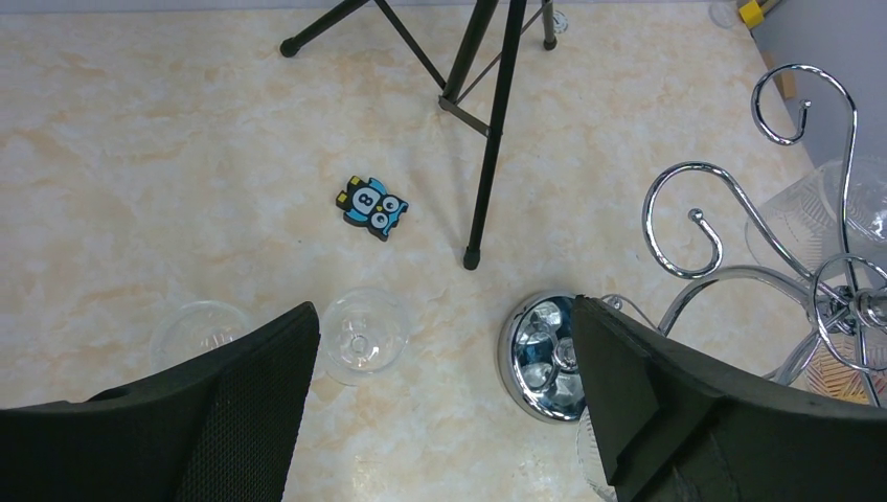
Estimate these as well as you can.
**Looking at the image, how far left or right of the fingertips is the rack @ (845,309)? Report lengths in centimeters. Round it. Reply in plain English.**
The left-right offset of the rack @ (845,309) with respect to the end effector is 19 cm right.

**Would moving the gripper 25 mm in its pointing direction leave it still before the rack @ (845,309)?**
Yep.

